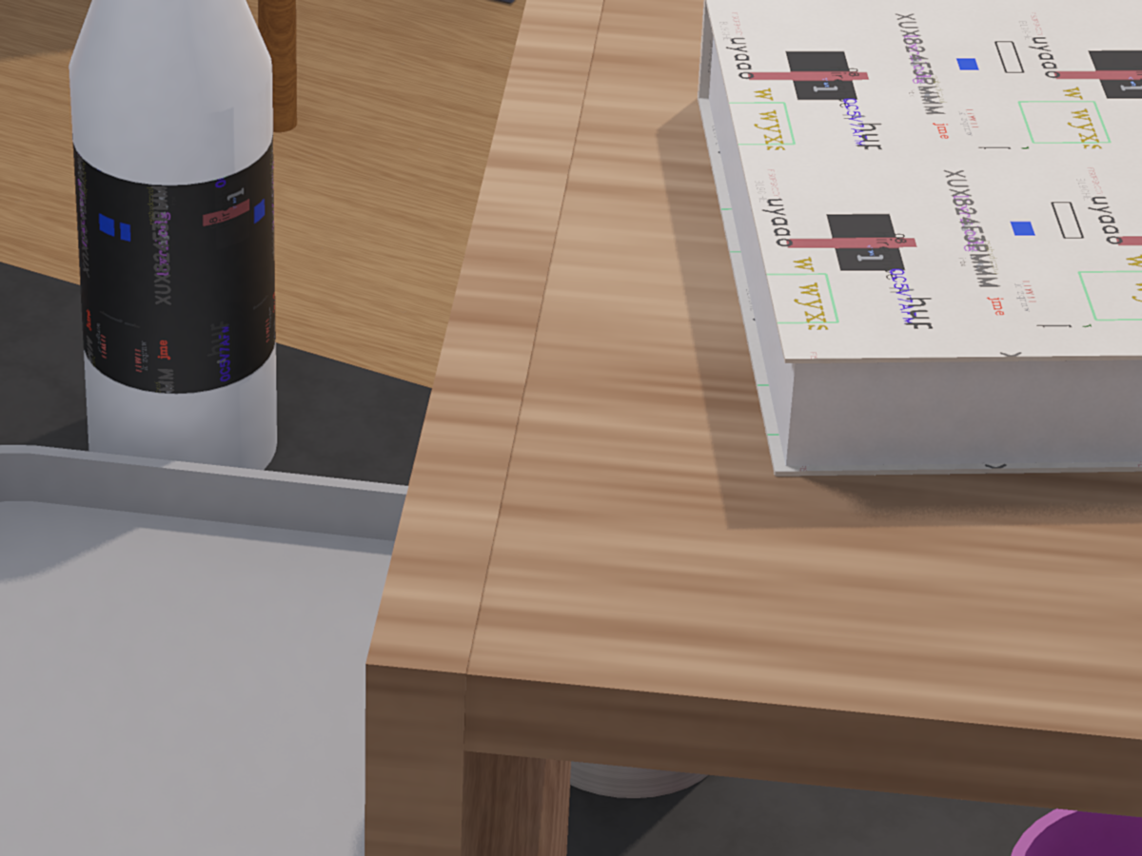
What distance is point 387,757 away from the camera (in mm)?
558

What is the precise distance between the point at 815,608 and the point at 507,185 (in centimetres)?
13.7

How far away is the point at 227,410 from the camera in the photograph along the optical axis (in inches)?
42.32

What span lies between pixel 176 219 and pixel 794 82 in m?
0.406

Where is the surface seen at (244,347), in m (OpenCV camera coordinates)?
(-0.100, -0.025, 1.066)

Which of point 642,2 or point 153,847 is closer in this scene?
point 642,2

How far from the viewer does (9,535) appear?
3.492 ft

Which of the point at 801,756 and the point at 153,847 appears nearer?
the point at 801,756

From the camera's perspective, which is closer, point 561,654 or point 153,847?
point 561,654

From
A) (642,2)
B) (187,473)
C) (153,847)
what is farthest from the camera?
(187,473)

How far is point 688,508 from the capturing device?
0.585 meters

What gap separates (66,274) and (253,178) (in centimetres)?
139.6

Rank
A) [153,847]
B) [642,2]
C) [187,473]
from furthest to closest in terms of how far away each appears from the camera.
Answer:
[187,473] > [153,847] > [642,2]

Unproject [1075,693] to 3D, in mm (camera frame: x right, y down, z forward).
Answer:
(80, 42, 549)

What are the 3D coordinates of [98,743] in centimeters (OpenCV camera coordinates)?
(-13.4, 9.0, 98.7)

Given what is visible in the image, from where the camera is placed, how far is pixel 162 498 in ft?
3.516

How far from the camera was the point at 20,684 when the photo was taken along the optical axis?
1.007m

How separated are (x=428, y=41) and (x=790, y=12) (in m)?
2.037

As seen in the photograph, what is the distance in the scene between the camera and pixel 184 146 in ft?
3.329

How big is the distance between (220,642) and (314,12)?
1.748 m

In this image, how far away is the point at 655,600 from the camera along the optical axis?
56.4 centimetres

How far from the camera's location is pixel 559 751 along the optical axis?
555 mm

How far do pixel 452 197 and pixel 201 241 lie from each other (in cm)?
148.0
